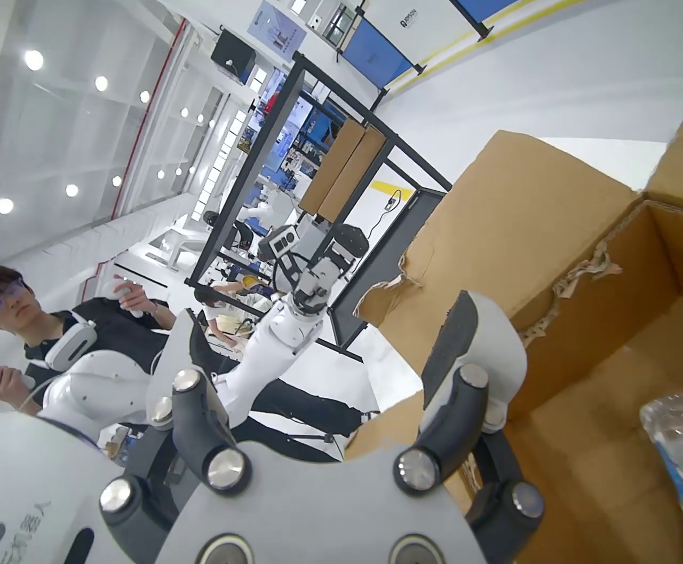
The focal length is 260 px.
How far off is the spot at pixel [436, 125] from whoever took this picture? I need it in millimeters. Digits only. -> 2225
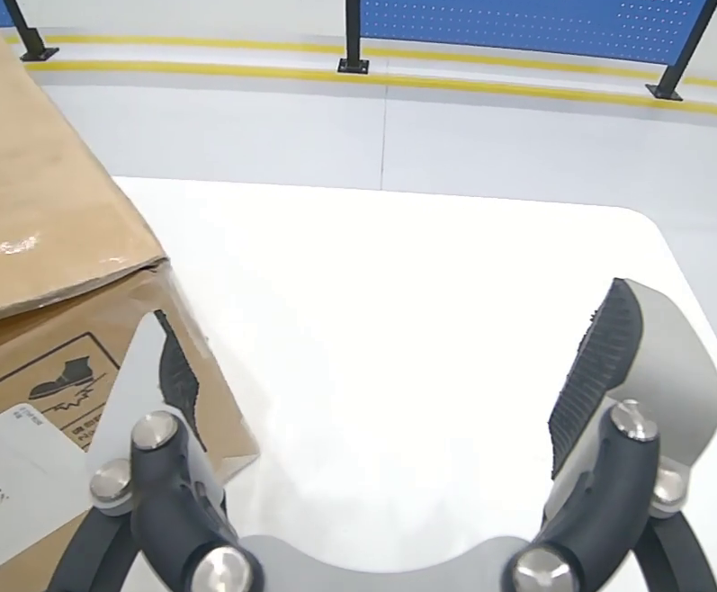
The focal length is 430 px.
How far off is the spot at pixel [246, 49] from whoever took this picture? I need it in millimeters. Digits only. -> 1956
